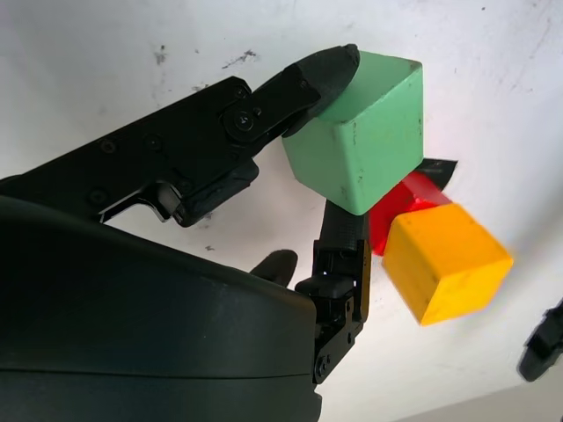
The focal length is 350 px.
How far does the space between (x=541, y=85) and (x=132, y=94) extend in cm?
26.0

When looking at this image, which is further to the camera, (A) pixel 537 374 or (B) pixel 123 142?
(A) pixel 537 374

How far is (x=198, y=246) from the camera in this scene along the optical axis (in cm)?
24.5

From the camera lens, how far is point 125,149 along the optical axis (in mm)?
74

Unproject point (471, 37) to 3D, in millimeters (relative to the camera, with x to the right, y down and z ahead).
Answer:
(105, -100, 197)

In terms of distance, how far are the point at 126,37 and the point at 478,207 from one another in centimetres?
29.3

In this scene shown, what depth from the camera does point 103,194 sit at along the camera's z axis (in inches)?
2.79

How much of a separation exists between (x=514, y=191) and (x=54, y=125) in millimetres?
343

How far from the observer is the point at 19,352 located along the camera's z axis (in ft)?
0.149

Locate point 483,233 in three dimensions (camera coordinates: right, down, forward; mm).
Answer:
(109, 12, 192)

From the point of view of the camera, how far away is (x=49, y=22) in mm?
141

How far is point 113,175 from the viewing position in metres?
0.072

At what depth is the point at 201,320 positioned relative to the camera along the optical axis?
0.065 metres

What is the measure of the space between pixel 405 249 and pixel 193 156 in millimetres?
151

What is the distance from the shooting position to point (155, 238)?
230 mm

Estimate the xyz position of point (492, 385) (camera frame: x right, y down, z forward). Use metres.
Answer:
(0.421, 0.359, 0.708)

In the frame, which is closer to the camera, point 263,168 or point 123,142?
point 123,142

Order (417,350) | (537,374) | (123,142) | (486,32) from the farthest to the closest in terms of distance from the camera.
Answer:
1. (417,350)
2. (537,374)
3. (486,32)
4. (123,142)

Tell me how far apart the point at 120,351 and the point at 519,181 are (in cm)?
33.5

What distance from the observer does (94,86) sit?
0.161 metres

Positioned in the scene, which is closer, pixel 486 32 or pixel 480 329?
pixel 486 32

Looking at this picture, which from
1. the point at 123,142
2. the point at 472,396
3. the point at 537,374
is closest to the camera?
the point at 123,142
